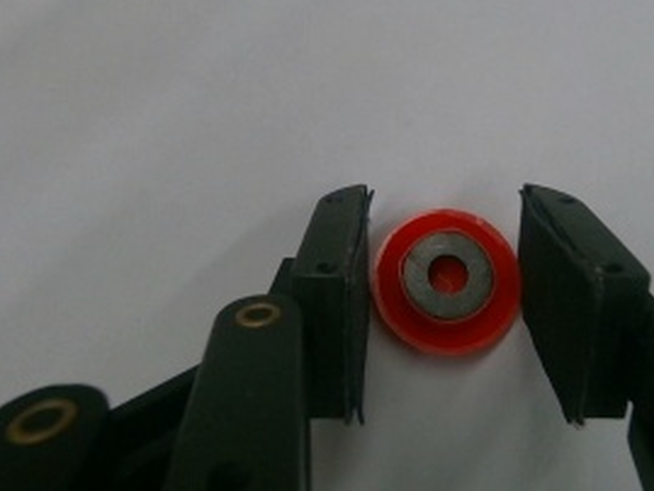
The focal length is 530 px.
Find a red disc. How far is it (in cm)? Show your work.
Position in the image: (441, 336)
Edges: (446, 210), (446, 353)
Span in pixels = 353 - 210 = 143 px
Real span: about 2.9 cm
Distance = focal length * real span / span in pixels = 530 * 2.9 / 143 = 10.7 cm
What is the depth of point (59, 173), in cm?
11.8
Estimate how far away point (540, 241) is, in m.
0.09
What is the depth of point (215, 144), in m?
0.12
